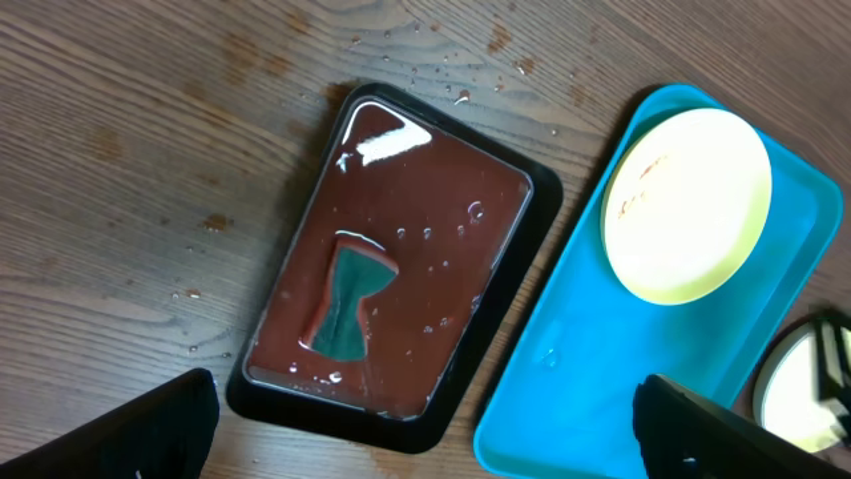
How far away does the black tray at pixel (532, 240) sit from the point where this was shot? 376 millimetres
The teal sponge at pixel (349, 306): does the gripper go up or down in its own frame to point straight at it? Down
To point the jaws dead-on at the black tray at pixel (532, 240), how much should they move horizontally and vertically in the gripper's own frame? Right 91 millimetres, down 93 millimetres
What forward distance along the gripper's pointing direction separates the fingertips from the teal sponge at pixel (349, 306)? 232 millimetres
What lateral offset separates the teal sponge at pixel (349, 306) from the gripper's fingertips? Left 66 millimetres
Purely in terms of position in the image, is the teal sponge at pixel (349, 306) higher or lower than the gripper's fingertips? Higher
